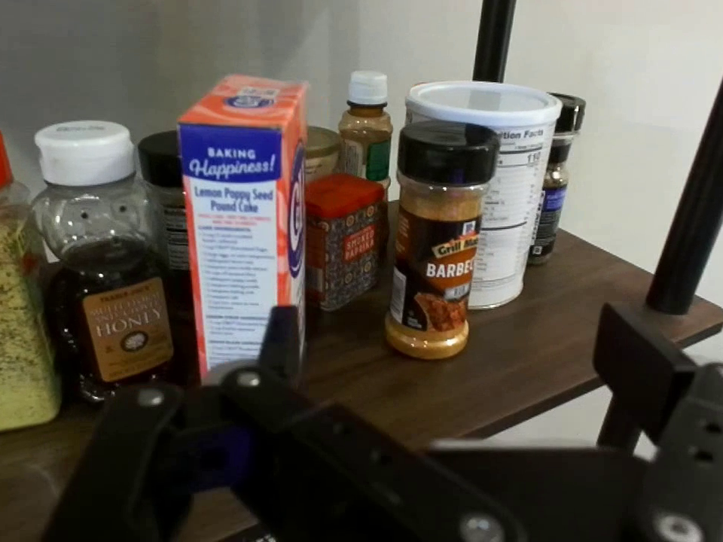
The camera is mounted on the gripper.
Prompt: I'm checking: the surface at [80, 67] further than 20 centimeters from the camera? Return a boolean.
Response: true

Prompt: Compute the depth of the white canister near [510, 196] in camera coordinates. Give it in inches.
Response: approx. 14.1 inches

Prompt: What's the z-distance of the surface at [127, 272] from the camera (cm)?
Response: approx. 25.8 centimeters

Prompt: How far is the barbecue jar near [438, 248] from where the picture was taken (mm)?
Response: approx. 311 millimeters

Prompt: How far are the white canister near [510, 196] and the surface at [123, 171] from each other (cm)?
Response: approx. 23.3 centimeters

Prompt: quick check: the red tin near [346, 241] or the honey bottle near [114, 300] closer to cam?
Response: the honey bottle

